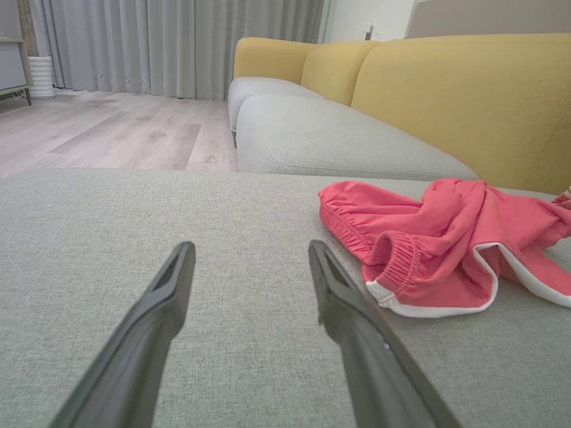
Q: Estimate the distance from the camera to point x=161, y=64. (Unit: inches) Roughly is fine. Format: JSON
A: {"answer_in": 127}
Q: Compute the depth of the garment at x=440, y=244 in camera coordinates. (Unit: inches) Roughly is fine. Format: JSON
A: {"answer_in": 9}
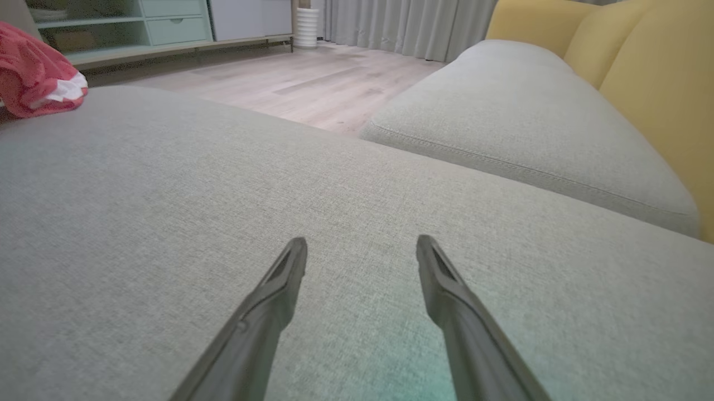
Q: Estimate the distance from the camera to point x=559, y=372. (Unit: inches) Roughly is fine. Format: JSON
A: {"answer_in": 5}
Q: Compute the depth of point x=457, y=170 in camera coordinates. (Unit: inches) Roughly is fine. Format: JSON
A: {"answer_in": 12}
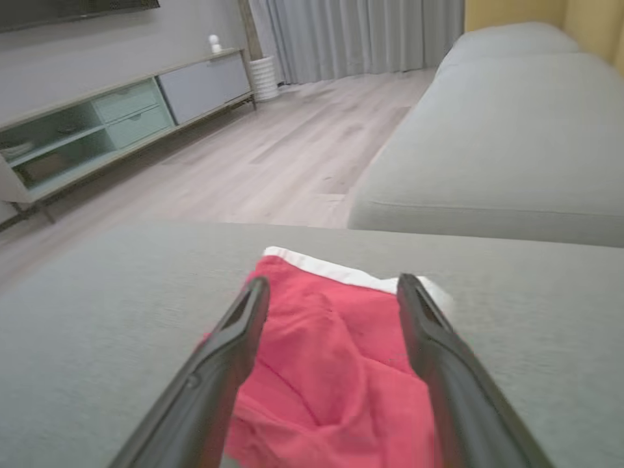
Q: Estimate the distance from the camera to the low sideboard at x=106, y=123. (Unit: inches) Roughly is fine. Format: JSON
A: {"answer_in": 76}
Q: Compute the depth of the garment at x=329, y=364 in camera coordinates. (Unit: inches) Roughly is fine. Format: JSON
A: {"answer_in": 7}
